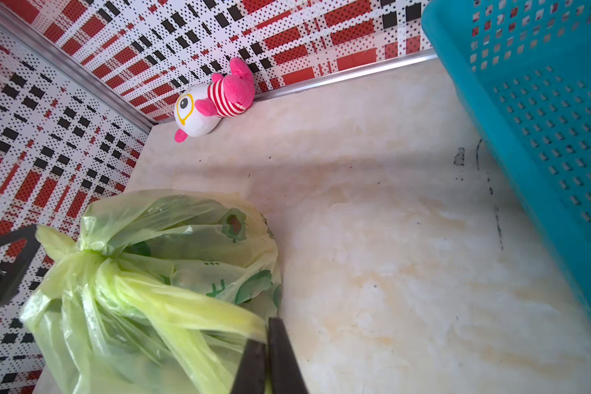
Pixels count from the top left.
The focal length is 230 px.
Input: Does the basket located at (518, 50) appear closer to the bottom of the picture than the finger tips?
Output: no
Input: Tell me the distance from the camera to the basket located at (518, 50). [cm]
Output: 25.9 cm
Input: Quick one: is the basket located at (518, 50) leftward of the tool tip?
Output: no
